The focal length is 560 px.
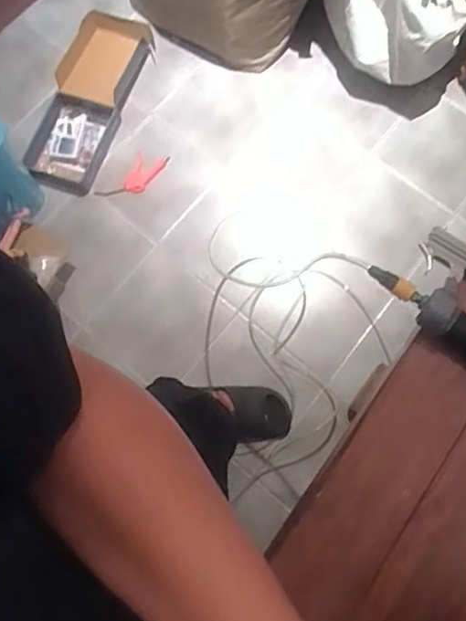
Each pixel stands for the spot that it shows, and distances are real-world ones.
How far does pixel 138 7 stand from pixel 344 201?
2.870 ft

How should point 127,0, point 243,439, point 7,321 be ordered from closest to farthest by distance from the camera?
point 7,321 < point 243,439 < point 127,0

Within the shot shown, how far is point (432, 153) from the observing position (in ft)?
5.07

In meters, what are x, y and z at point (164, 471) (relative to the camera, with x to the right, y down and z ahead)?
(-0.040, 0.093, 0.336)

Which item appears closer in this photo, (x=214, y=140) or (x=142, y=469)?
(x=142, y=469)

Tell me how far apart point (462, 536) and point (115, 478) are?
51.0cm

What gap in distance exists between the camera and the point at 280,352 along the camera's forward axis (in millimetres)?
1481

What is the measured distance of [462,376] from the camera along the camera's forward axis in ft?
2.31

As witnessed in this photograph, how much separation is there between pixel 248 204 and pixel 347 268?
335 millimetres

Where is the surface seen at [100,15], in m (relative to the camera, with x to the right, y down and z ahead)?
(-0.399, -0.889, 1.616)

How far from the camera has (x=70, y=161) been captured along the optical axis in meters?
1.60

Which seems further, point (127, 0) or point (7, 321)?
point (127, 0)

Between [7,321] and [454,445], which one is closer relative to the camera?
[7,321]

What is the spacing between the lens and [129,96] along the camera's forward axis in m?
1.64

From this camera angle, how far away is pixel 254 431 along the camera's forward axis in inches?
56.80

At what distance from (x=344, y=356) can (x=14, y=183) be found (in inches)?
39.03

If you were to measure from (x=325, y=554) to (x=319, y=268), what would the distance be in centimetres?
88.6

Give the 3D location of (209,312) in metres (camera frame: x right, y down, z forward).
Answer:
(-0.063, 0.003, 1.529)

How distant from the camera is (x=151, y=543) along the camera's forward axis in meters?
0.34

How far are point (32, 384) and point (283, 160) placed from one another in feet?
4.38

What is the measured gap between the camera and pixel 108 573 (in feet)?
1.16

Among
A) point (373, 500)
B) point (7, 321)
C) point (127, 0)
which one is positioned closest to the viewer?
point (7, 321)

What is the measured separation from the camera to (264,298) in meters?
1.51
